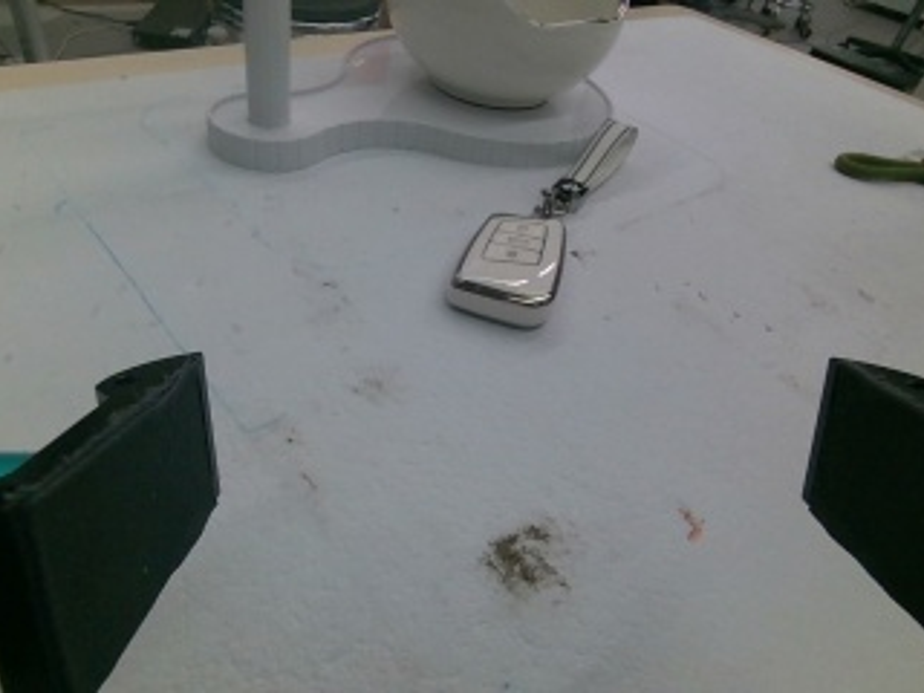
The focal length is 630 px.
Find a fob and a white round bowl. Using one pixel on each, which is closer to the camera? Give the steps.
Fob: pixel (509, 269), depth ~ 23.8 cm
White round bowl: pixel (503, 50), depth ~ 31.3 cm
Compare the depths: 23.8 < 31.3
Closer: fob
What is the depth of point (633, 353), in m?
0.238
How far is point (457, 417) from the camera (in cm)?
20.0
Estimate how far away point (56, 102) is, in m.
0.313
